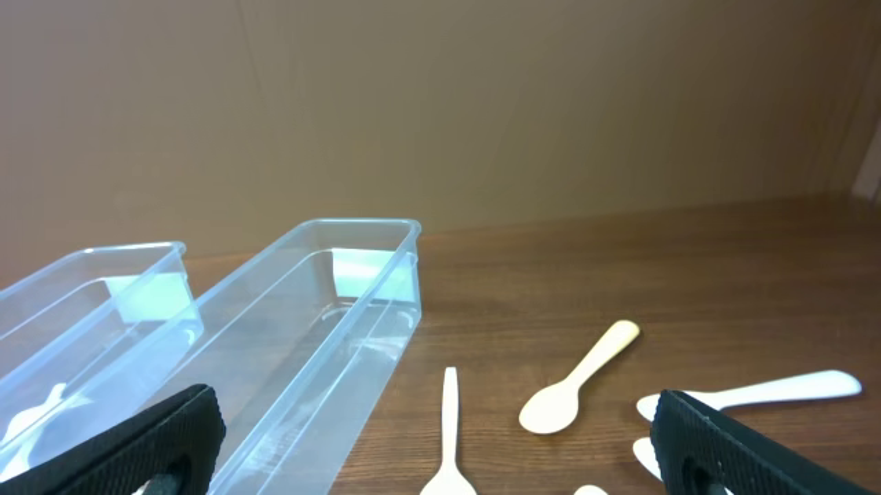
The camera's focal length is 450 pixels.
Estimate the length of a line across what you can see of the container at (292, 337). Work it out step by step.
Actual span: about 16.1 cm
Edges: (212, 287), (343, 461)
Apparent span = sqrt((343 - 212)^2 + (461 - 287)^2) = 218 px
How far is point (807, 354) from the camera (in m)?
0.343
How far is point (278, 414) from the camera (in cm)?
22.1
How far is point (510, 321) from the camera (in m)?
0.423
